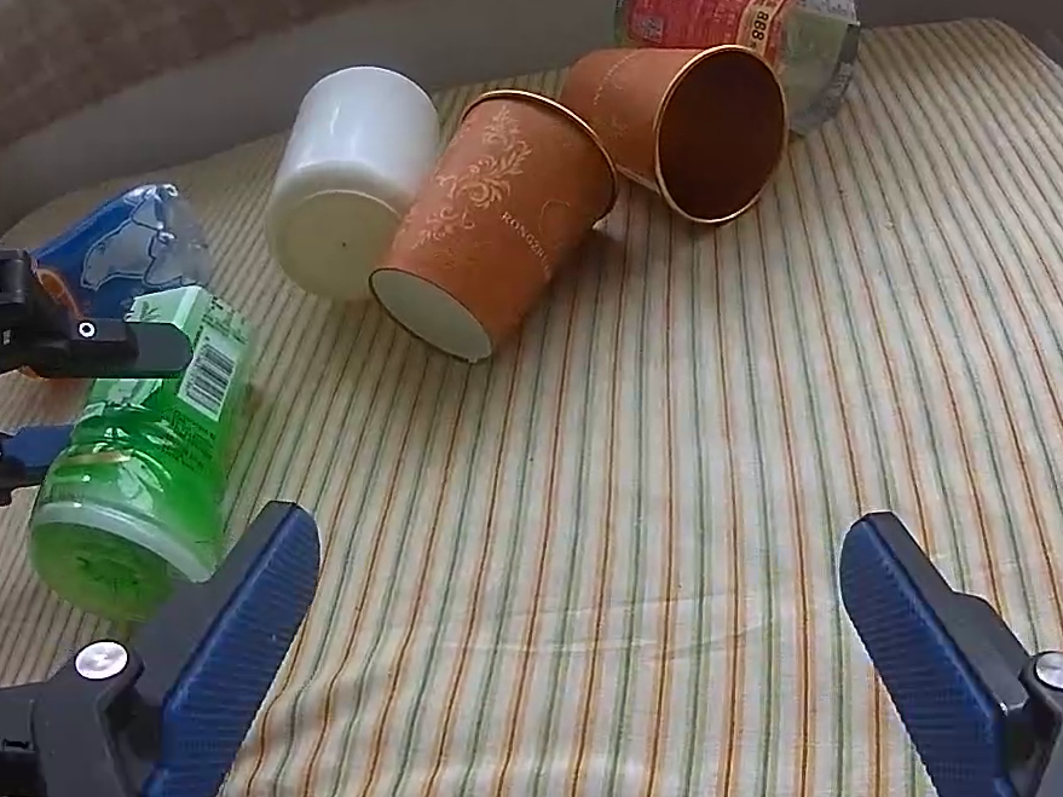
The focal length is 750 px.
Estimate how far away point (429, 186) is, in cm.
26.9
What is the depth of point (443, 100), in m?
0.463
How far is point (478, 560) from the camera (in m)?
0.217
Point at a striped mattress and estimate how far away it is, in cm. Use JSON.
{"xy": [577, 689], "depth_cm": 18.0}
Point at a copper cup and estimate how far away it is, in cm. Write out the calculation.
Position in the image: (523, 177)
Opposite edges: (406, 328), (573, 113)
Span in pixels = √((573 − 406)² + (328 − 113)²) = 272 px
True span ≈ 10.2 cm
Depth = focal length × true span ÷ span in pixels = 750 × 10.2 ÷ 272 = 28.1 cm
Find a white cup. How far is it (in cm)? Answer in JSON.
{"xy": [362, 149], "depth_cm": 29.0}
